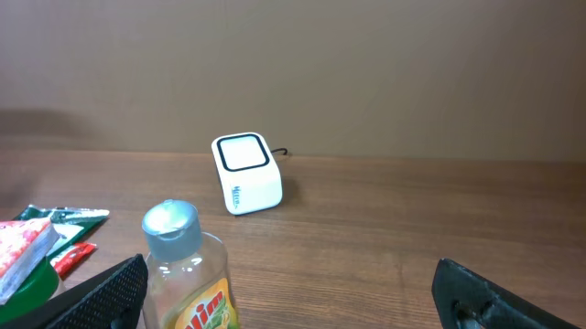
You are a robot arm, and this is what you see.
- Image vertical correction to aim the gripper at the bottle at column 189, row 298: down
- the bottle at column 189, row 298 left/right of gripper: left
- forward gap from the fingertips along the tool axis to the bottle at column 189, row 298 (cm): 6
